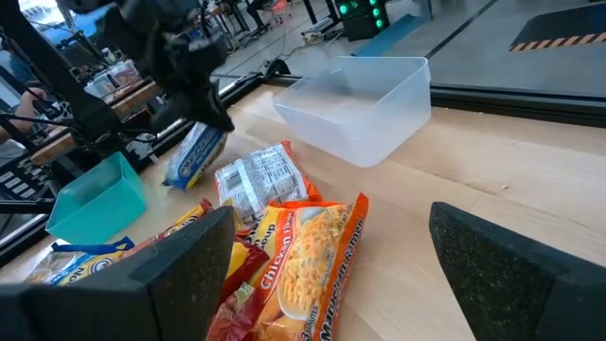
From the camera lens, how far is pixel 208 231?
8.6cm

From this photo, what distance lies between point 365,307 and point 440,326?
5.1cm

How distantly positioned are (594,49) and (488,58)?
0.540 metres

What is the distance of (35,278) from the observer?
32.6 cm

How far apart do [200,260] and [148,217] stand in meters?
0.460

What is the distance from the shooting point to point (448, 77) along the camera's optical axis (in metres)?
2.135

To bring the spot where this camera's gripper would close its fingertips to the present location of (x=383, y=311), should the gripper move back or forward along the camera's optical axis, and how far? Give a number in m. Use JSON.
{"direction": "forward", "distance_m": 0.103}

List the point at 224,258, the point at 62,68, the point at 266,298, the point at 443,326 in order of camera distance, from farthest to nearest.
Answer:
the point at 62,68 → the point at 266,298 → the point at 443,326 → the point at 224,258

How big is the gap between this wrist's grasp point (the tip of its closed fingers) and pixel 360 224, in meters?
0.145

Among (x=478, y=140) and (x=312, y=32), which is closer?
(x=478, y=140)

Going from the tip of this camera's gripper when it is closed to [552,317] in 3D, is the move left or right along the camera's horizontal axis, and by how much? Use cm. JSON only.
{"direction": "right", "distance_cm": 3.7}

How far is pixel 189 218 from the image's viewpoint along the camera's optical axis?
0.301m

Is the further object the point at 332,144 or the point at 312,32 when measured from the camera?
the point at 312,32

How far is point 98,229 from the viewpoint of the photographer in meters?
0.463

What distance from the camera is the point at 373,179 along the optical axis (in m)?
0.320

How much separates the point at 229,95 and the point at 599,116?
669mm

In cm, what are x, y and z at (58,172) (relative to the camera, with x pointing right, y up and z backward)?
(-135.2, -2.0, -169.5)

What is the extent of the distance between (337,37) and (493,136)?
423.0cm

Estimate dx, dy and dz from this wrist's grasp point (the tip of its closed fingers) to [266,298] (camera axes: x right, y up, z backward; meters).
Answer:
(-0.035, -0.073, -0.107)

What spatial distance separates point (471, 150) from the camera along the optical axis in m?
0.290

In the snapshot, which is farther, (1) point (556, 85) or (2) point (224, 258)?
(1) point (556, 85)

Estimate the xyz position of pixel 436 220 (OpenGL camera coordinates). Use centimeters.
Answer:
(4.4, -1.7, -10.1)

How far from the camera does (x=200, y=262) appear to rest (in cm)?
8.2

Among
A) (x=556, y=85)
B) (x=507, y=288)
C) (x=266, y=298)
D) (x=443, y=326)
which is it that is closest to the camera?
(x=507, y=288)

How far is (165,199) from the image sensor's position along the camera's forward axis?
50.8cm

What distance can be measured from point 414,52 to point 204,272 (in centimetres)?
301.2

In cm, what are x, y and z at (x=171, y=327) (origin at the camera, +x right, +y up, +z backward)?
(-2.9, -3.6, -7.0)
